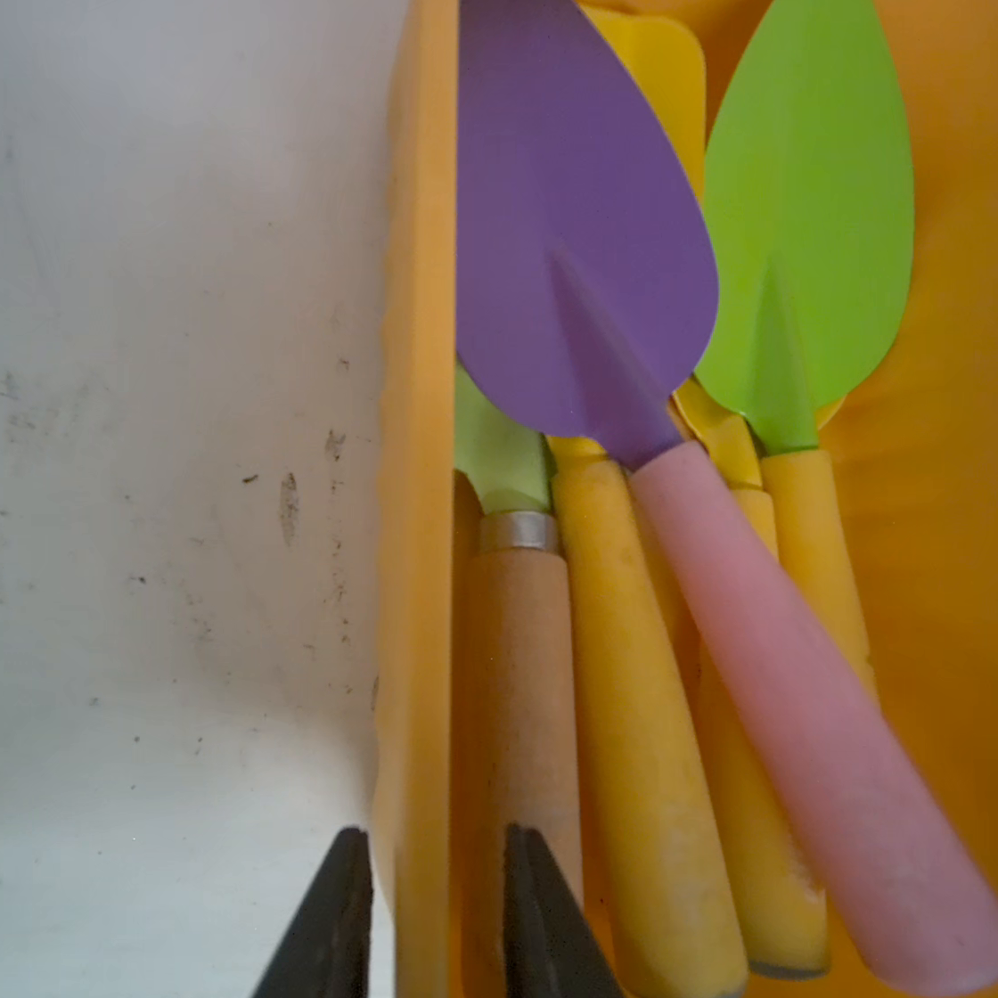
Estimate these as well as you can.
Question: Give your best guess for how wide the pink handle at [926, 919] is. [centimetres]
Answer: That'd be about 2.3 centimetres.

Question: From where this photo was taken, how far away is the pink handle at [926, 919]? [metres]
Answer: Close to 0.104 metres.

